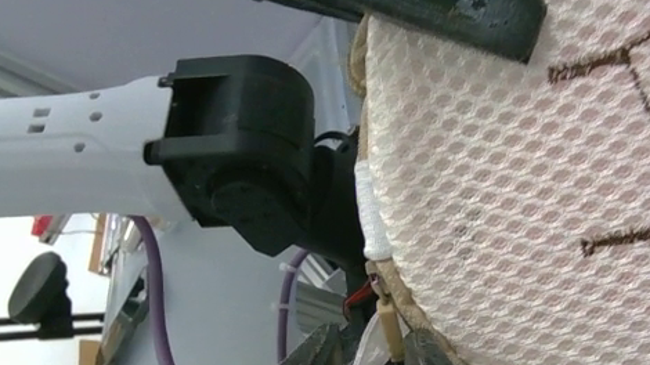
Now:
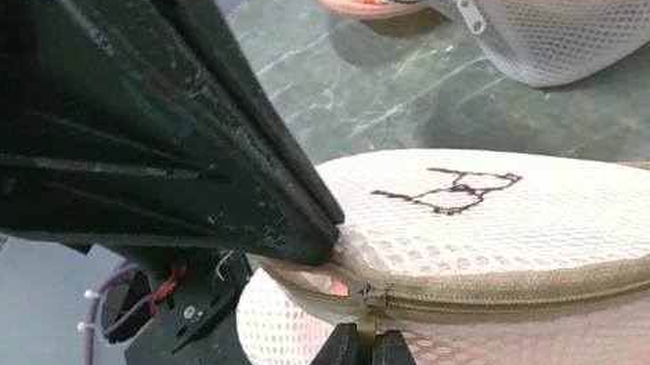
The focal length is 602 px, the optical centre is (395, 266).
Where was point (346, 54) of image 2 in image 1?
out of view
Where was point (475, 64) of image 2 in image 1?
out of view
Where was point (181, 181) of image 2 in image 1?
moved
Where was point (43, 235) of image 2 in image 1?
moved
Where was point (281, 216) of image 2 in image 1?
moved
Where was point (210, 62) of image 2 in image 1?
moved
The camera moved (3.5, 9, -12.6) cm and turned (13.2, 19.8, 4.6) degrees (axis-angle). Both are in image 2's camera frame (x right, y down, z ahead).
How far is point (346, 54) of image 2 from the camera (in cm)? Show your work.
Match in image 1: out of view, so can't triangulate
Depth by eye ≈ 49.3 cm
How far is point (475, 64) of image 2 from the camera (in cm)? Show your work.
Match in image 1: out of view, so can't triangulate
Depth by eye ≈ 40.6 cm
